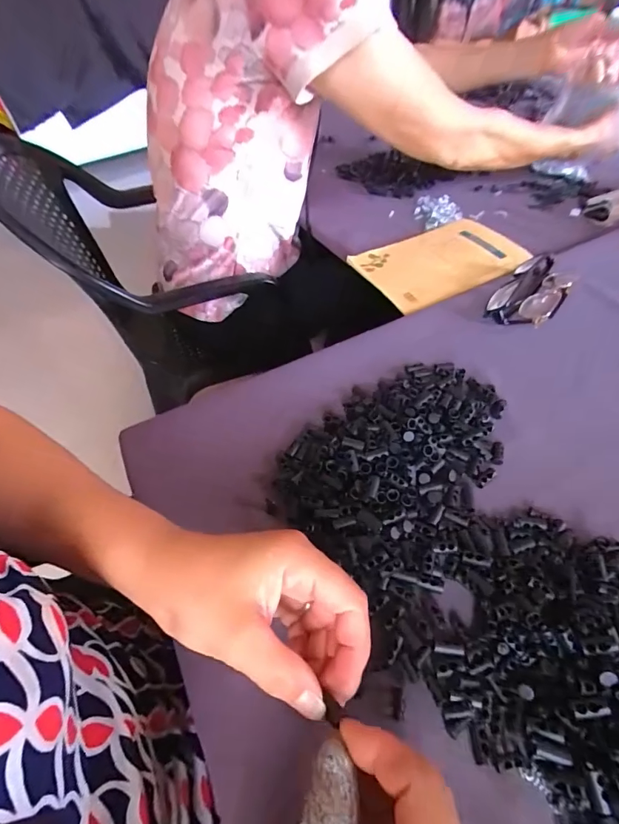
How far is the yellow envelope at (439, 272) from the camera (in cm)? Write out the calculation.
Edge pixels: (346, 261), (531, 254)
Actual size ≈ 24.6 cm
Size in pixels = √((531 - 346)² + (261 - 254)²) = 185 px
Focal length ≈ 410 px
Distance = focal length × actual size / size in pixels = 410 × 24.6 / 185 = 54.5 cm
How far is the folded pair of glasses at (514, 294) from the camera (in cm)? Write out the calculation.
Edge pixels: (550, 256), (492, 317)
Actual size ≈ 9.8 cm
Size in pixels = √((550 - 492)² + (317 - 256)²) = 84 px
Distance = focal length × actual size / size in pixels = 410 × 9.8 / 84 = 47.8 cm
